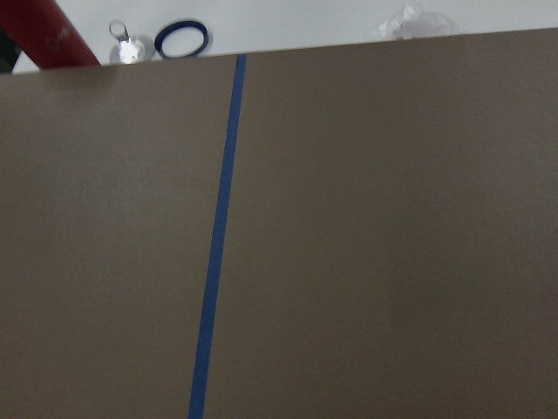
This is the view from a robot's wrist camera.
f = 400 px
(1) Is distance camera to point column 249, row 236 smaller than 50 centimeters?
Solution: yes
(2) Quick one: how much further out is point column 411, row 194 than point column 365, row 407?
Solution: 5.1 centimeters
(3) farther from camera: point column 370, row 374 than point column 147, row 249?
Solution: no
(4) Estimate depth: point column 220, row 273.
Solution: 30.2 centimeters
